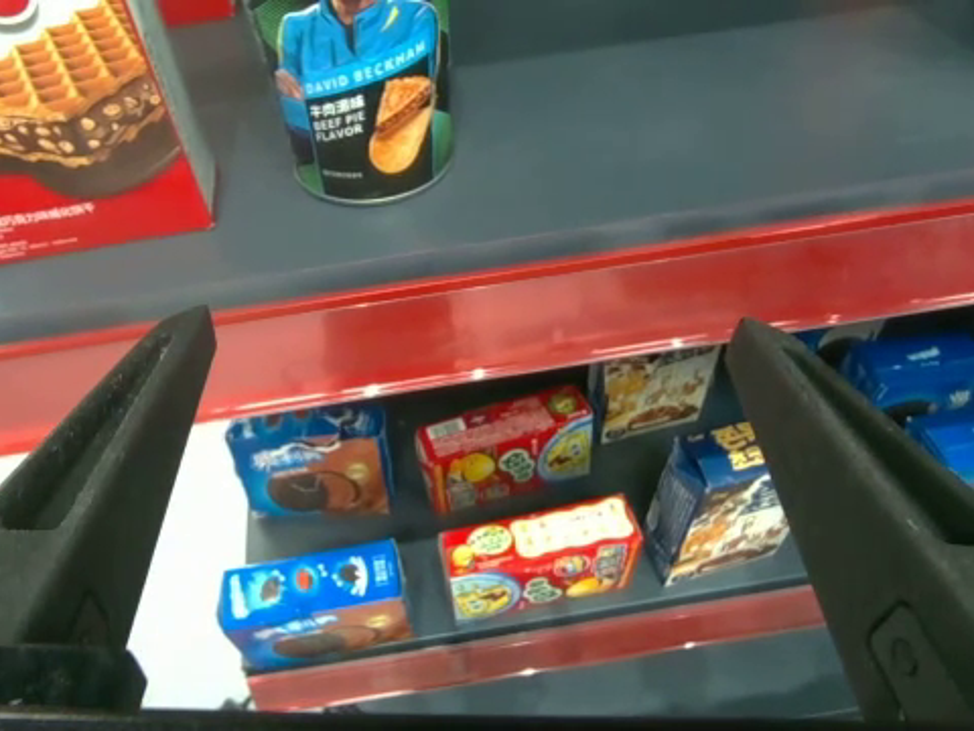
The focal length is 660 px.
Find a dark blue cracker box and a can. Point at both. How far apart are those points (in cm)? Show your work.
Dark blue cracker box: pixel (311, 608), depth ≈ 47.1 cm
Can: pixel (358, 51), depth ≈ 20.5 cm
Gap across the image ≈ 27.3 cm
Depth gap = 47.1 - 20.5 = 26.6 cm
Total distance = sqrt(gap across the image^2 + depth gap^2) = sqrt(27.3^2 + 26.6^2) = 38.1 cm
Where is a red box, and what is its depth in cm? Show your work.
Location: (532, 559)
Opposite edges: (448, 578), (641, 537)
Span in pixels = sqrt((641 - 448)^2 + (578 - 537)^2) = 197 px
True span ≈ 14.6 cm
Depth = focal length * true span / span in pixels = 660 * 14.6 / 197 = 48.9 cm
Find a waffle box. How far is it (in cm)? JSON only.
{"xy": [9, 108], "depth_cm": 19.7}
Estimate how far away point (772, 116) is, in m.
0.263
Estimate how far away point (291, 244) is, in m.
0.235
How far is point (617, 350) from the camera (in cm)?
23.7
